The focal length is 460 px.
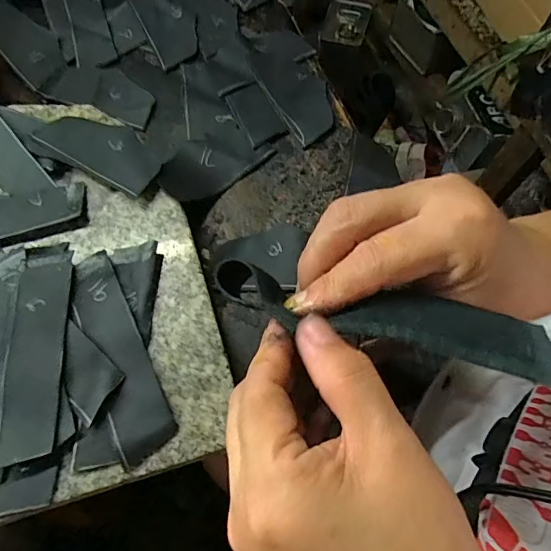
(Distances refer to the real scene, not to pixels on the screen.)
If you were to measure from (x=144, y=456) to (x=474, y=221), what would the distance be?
19.1cm

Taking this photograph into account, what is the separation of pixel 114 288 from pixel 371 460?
182 millimetres

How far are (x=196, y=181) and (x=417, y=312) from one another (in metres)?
0.188

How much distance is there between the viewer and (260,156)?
337 mm

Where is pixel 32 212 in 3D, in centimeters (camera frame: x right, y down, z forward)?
(-15.5, -4.0, 29.6)

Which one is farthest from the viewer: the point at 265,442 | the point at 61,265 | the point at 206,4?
the point at 206,4

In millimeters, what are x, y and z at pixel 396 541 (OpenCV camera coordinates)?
(37, 81, 141)

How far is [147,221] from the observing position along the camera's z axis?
29.6 cm

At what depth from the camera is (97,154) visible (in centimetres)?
30.9

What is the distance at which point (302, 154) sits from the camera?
33.9 cm

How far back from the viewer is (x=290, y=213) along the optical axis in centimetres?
31.7

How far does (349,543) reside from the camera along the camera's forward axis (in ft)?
0.459

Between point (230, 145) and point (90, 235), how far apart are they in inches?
4.70

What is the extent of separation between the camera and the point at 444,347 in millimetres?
179

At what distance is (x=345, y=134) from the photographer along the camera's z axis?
345 millimetres

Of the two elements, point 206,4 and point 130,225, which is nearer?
point 130,225

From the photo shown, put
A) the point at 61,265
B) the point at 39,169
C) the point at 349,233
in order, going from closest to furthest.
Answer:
1. the point at 349,233
2. the point at 61,265
3. the point at 39,169

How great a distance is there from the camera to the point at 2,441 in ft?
0.755

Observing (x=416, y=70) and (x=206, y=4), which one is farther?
(x=416, y=70)

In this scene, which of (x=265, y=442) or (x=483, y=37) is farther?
(x=483, y=37)

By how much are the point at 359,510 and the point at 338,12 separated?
128.6 centimetres

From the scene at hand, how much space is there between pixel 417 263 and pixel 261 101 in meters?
0.226

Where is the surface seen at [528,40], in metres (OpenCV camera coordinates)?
(0.369, -0.342, 0.675)
